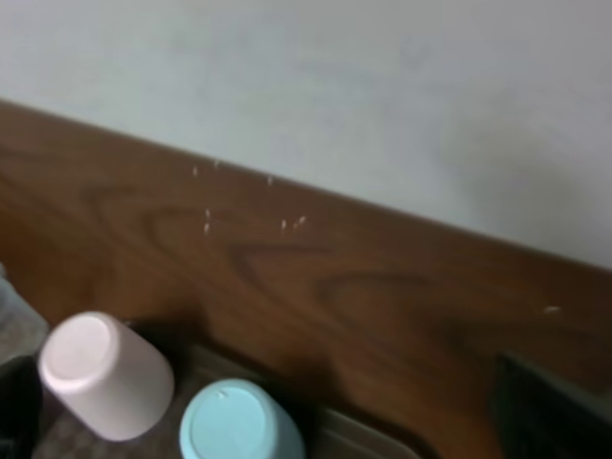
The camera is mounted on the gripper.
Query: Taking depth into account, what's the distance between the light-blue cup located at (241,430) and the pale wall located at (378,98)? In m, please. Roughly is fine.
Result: ~0.26 m
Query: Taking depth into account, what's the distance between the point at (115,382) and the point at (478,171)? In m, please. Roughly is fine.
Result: ~0.31 m
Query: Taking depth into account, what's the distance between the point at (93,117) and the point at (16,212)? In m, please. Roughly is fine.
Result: ~0.16 m
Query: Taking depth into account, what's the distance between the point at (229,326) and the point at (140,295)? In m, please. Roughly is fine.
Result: ~0.10 m
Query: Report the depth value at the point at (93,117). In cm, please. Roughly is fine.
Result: ~55 cm
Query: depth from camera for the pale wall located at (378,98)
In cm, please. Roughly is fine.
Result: ~35 cm
